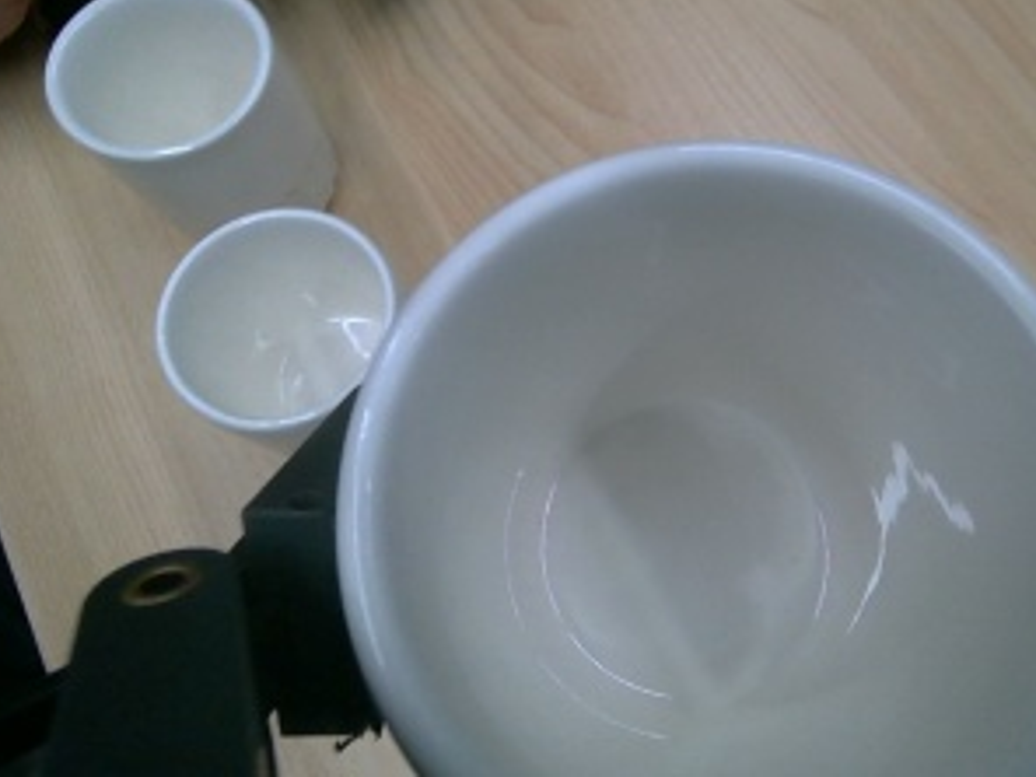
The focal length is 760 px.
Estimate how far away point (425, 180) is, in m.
0.288
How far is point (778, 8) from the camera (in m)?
0.319
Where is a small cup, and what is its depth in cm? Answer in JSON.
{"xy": [173, 85], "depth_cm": 24.4}
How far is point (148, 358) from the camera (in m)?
0.262
